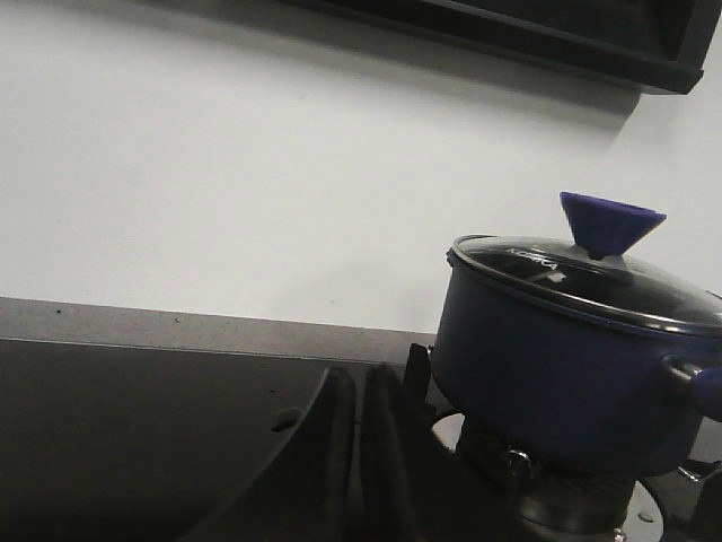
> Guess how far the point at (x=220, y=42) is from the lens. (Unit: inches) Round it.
20 in.
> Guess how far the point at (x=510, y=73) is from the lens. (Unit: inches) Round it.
23 in.
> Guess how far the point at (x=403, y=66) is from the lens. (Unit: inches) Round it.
21 in.
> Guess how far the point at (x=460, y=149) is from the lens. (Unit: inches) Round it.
23 in.
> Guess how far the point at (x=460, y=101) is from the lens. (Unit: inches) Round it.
22 in.
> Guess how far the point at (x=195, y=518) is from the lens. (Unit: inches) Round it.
12 in.
